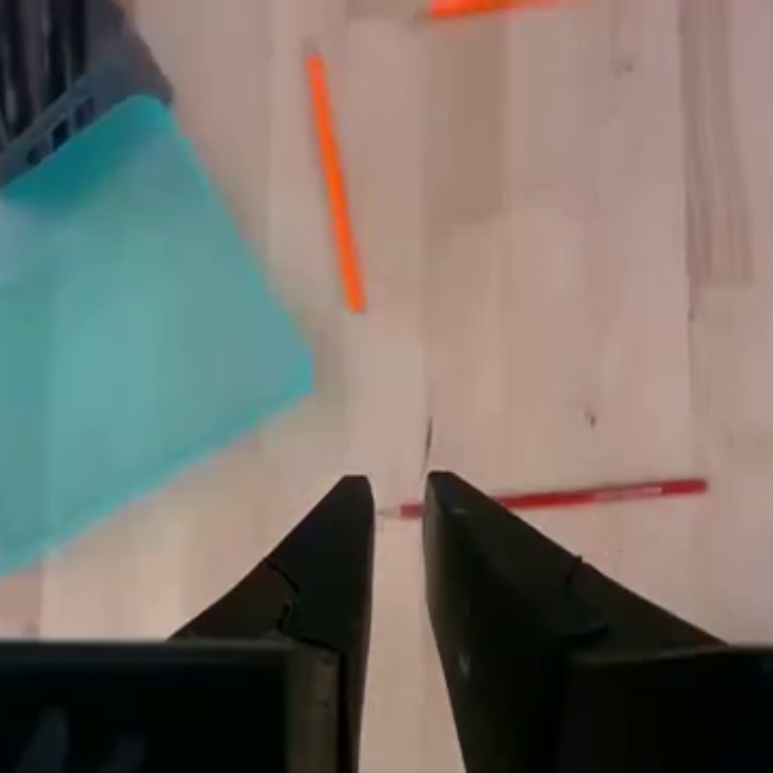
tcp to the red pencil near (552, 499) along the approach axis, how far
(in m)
0.242
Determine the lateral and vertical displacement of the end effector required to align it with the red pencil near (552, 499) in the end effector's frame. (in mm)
right by 115 and down by 129
